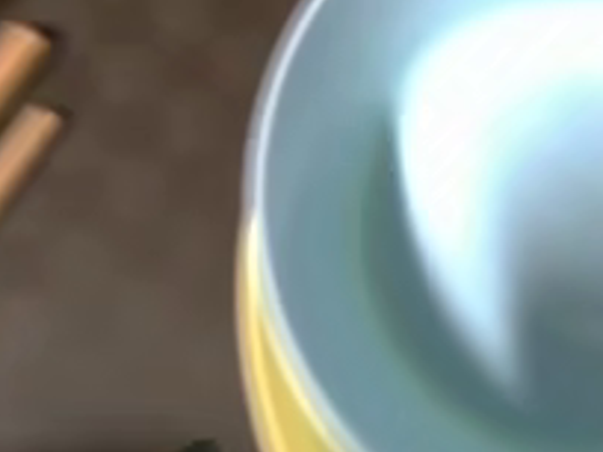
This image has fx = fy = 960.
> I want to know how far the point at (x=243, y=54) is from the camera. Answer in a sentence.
The depth at the point at (x=243, y=54) is 206 millimeters.
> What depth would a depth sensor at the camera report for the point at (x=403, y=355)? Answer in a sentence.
The camera is separated from the point at (x=403, y=355) by 185 millimeters.
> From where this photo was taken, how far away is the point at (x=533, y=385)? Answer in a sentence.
Measured from the camera, the point at (x=533, y=385) is 187 millimeters away.
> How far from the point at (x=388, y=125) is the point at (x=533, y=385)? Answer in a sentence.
In the real scene, the point at (x=533, y=385) and the point at (x=388, y=125) are separated by 59 millimeters, point to point.
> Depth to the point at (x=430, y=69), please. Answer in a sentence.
From where the picture was taken, the point at (x=430, y=69) is about 191 millimeters away.
